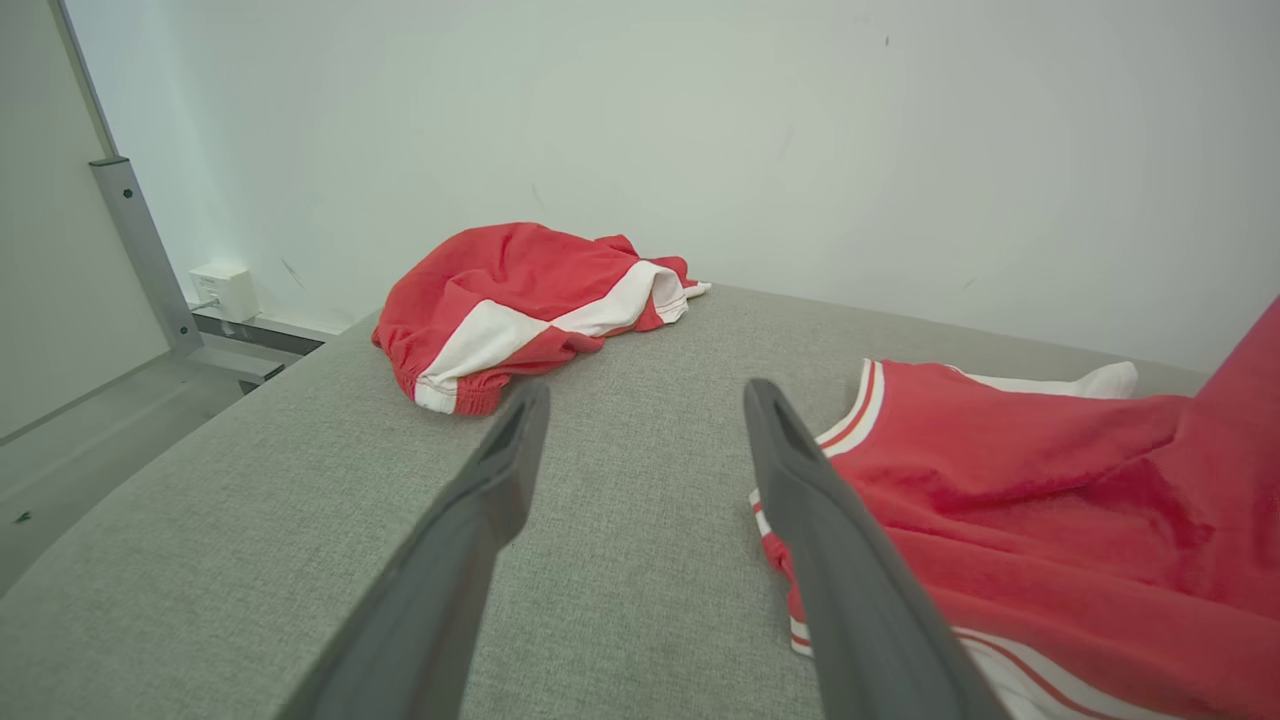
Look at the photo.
From the image, the width of the wall socket is estimated at 95 mm.
Of the wall socket and the garment, the camera is farther from the wall socket.
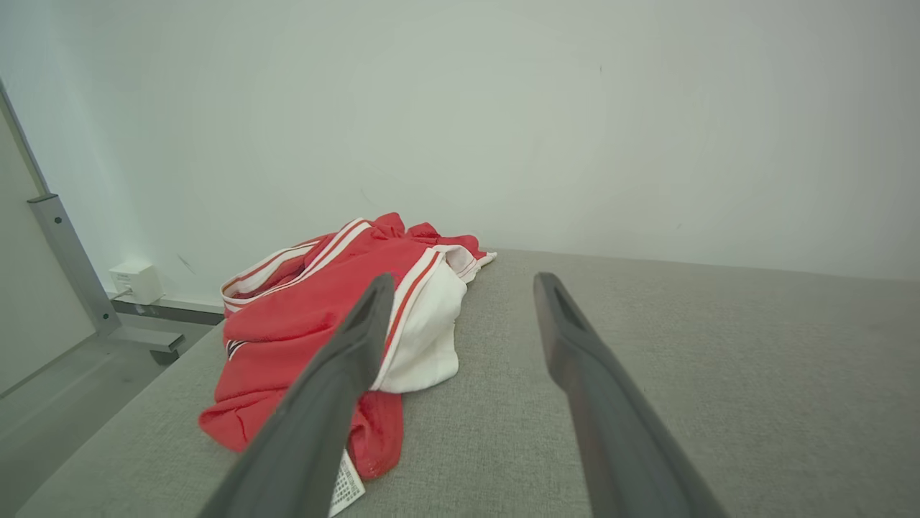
From the image, the width of the small white box is estimated at 97 mm.
Of the metal post and the small white box, the camera is farther from the small white box.
